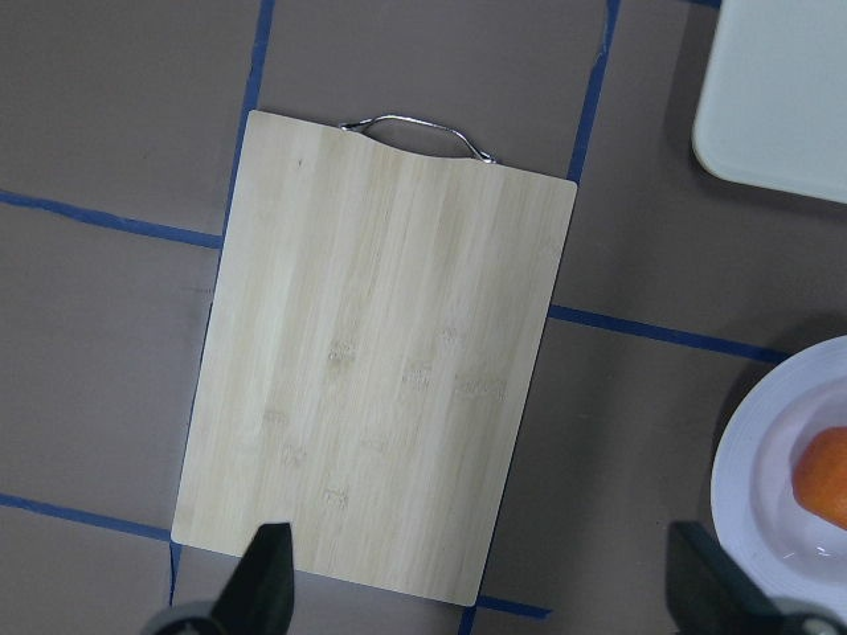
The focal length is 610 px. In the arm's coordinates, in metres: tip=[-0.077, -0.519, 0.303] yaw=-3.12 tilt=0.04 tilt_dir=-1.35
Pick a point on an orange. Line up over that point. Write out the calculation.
Orange: at (818, 482)
Going straight down, the gripper lands at: (450, 367)
Gap right in the picture ≈ 0.263 m
Gap up in the picture ≈ -0.085 m
Picture right, in the arm's axes = (cos(yaw), sin(yaw)) = (cos(-3.12), sin(-3.12)) = (-1.000, -0.022)
Picture up, in the arm's axes = (-sin(yaw), cos(yaw)) = (0.022, -1.000)
Move = gap right × picture right + gap up × picture up = 0.263 × (-1.000, -0.022) + (-0.085) × (0.022, -1.000) = (-0.265, 0.079) m
Goal = tip + move = (-0.077, -0.519) + (-0.265, 0.079) = (-0.342, -0.440) m
Distance to move = √((-0.265)² + 0.079²) = 0.277 m
Lined up already (within 0.02 m)? 0.277 ≥ 0.02, so no
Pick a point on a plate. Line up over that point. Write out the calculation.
Plate: at (789, 549)
Going straight down, the gripper lands at: (450, 367)
Gap right in the picture ≈ 0.251 m
Gap up in the picture ≈ -0.141 m
Picture right, in the arm's axes = (cos(yaw), sin(yaw)) = (cos(-3.12), sin(-3.12)) = (-1.000, -0.022)
Picture up, in the arm's axes = (-sin(yaw), cos(yaw)) = (0.022, -1.000)
Move = gap right × picture right + gap up × picture up = 0.251 × (-1.000, -0.022) + (-0.141) × (0.022, -1.000) = (-0.254, 0.135) m
Goal = tip + move = (-0.077, -0.519) + (-0.254, 0.135) = (-0.331, -0.384) m
Distance to move = √((-0.254)² + 0.135²) = 0.288 m
Lined up already (within 0.02 m)? 0.288 ≥ 0.02, so no
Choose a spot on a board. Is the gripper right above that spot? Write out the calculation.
Board: at (387, 278)
Going straight down, the gripper lands at: (450, 367)
Gap right in the picture ≈ -0.046 m
Gap up in the picture ≈ 0.067 m
Picture right, in the arm's axes = (cos(yaw), sin(yaw)) = (cos(-3.12), sin(-3.12)) = (-1.000, -0.022)
Picture up, in the arm's axes = (-sin(yaw), cos(yaw)) = (0.022, -1.000)
Move = gap right × picture right + gap up × picture up = -0.046 × (-1.000, -0.022) + 0.067 × (0.022, -1.000) = (0.047, -0.066) m
Goal = tip + move = (-0.077, -0.519) + (0.047, -0.066) = (-0.030, -0.585) m
Distance to move = √(0.047² + (-0.066)²) = 0.081 m
Lined up (within 0.02 m)? 0.081 ≥ 0.02, so no
